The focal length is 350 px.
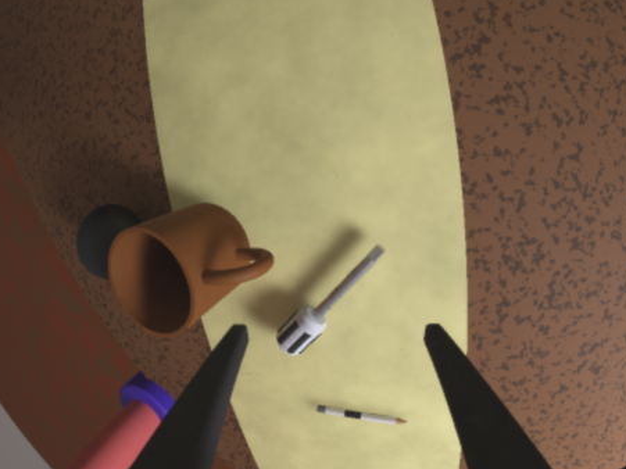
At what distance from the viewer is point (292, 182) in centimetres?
25.2

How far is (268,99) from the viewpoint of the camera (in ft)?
0.791

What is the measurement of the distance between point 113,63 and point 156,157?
111 mm

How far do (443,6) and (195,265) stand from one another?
0.764 feet

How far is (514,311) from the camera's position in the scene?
22.8 cm

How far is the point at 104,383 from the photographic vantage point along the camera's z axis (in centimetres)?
148.7

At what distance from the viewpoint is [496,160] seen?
0.208 meters

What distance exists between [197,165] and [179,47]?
102 millimetres

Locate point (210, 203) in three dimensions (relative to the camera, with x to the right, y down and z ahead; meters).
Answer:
(-0.082, -0.026, 0.276)

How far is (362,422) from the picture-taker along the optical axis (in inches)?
11.48

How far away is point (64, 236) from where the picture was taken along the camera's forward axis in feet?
1.149

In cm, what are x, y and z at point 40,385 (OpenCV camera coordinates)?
(-195.9, 101.5, 183.4)

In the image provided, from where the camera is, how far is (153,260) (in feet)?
0.880
